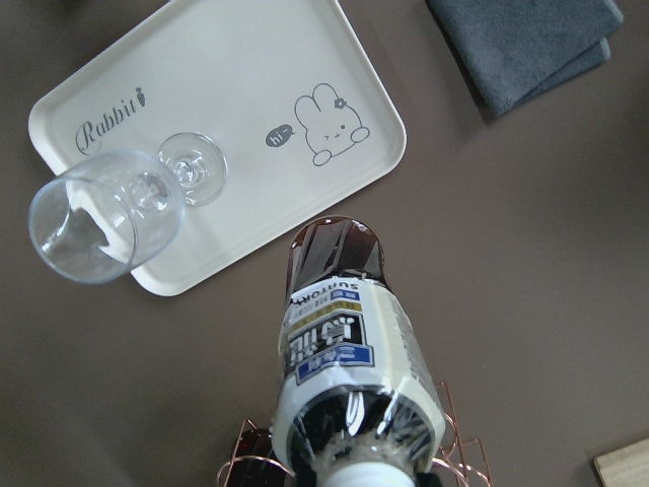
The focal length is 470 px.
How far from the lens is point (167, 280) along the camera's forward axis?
19.36 inches

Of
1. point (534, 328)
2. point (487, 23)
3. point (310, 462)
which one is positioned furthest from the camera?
point (534, 328)

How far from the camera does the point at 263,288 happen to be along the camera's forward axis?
1.615 ft

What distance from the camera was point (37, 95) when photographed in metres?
0.441

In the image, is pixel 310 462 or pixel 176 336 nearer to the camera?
pixel 310 462

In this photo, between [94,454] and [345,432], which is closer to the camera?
[345,432]

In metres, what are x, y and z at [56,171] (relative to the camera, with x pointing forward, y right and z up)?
(0.457, -0.263, 0.068)

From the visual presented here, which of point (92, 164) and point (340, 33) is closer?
point (92, 164)

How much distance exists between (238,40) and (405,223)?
0.750ft

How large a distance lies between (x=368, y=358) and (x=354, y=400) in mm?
18

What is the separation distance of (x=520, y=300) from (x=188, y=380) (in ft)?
1.225

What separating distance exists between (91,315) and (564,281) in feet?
1.638

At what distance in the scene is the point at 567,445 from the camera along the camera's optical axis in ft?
1.754

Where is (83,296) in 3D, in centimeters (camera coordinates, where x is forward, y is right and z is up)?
(50.6, -26.1, -5.9)

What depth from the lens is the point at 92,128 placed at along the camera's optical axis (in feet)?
1.469

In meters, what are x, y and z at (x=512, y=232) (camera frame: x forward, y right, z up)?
(0.460, 0.183, 0.009)

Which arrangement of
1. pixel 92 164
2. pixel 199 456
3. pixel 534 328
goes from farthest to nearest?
pixel 199 456 → pixel 534 328 → pixel 92 164

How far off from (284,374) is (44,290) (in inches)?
16.48

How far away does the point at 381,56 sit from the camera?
41.5 centimetres

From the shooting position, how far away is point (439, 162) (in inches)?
17.40

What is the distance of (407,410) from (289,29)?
0.352 metres

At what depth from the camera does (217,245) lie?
0.478 meters

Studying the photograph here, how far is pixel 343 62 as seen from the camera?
417mm
